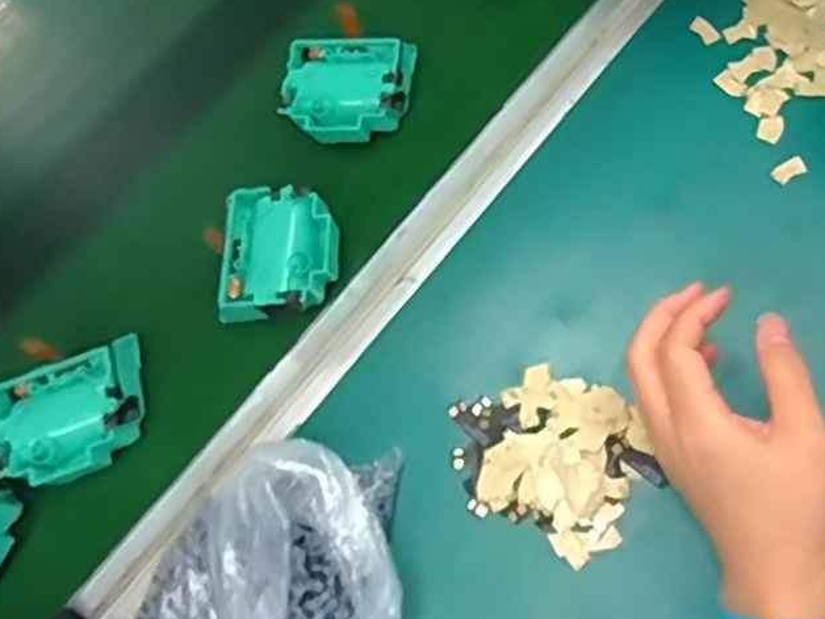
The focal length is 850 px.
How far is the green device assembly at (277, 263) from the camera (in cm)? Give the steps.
Opposite edges: (263, 186), (263, 320)
Real span ≈ 8.2 cm
Span in pixels = 320 - 186 = 134 px
Depth = focal length · real span / span in pixels = 850 · 8.2 / 134 = 52.0 cm
